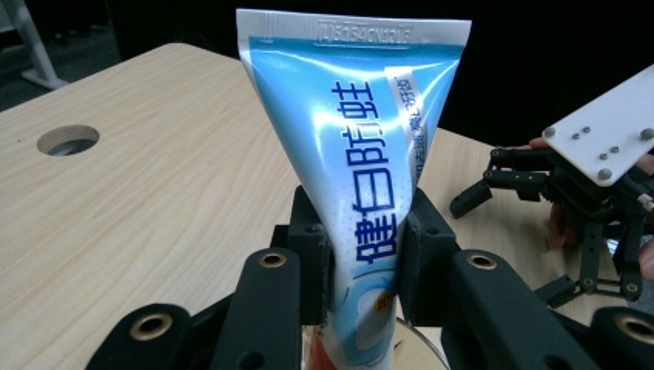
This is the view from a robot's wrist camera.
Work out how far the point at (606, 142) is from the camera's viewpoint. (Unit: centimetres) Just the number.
21.0

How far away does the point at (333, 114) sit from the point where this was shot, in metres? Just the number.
0.085

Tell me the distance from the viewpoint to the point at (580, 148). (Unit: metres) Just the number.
0.217

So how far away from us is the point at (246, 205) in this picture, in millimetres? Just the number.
291

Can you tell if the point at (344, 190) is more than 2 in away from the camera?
yes

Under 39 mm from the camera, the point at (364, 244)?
no

